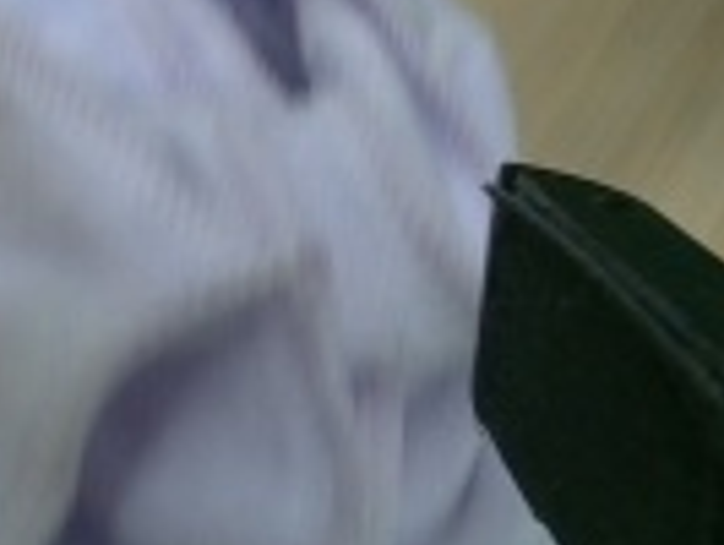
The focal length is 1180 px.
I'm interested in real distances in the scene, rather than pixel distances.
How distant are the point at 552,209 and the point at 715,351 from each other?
22 millimetres

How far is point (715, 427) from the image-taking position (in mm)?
77

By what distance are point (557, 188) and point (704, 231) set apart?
212mm

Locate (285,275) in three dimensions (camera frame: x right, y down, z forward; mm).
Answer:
(-11, 0, 170)

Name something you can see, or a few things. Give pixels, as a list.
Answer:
- cloth [133,73]

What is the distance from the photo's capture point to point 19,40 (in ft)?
0.59

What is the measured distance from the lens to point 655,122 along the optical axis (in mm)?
319

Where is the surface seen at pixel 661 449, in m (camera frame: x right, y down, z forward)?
(0.018, 0.011, 0.083)

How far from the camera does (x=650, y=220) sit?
0.10 metres

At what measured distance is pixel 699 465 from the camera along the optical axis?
79mm

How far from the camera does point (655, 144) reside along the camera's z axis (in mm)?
315

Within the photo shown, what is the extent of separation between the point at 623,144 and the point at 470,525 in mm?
128

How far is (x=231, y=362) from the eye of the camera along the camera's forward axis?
17.1 cm

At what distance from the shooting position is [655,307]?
85mm
